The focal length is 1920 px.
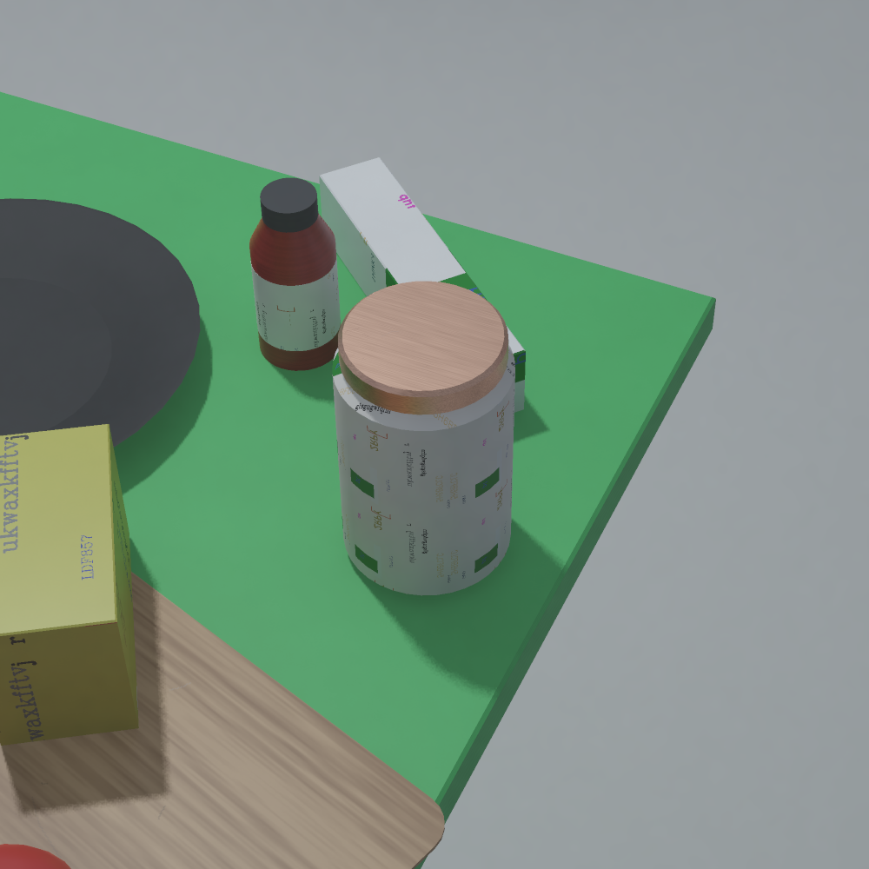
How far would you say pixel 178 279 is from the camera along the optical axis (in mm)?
1088

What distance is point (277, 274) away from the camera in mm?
1019

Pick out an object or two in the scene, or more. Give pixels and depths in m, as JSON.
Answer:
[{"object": "jar", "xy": [425, 436], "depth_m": 0.866}]

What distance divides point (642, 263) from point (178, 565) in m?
1.229

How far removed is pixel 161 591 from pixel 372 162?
0.309 meters

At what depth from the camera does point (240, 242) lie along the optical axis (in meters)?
1.146

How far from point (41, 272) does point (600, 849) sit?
74.6 cm

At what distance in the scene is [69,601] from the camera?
84.7 centimetres

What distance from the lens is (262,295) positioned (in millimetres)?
1038

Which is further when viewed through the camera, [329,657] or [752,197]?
[752,197]

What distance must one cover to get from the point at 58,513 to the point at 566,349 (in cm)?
32.5

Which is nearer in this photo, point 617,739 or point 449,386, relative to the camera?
point 449,386

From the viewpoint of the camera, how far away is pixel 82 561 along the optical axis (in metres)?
0.863

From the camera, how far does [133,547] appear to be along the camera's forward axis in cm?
97.8

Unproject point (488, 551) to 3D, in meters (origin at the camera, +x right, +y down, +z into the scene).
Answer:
(0.027, 0.057, 0.942)

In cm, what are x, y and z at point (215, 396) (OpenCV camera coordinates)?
(-12.0, -2.1, 105.4)

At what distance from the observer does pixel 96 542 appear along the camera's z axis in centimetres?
87.1
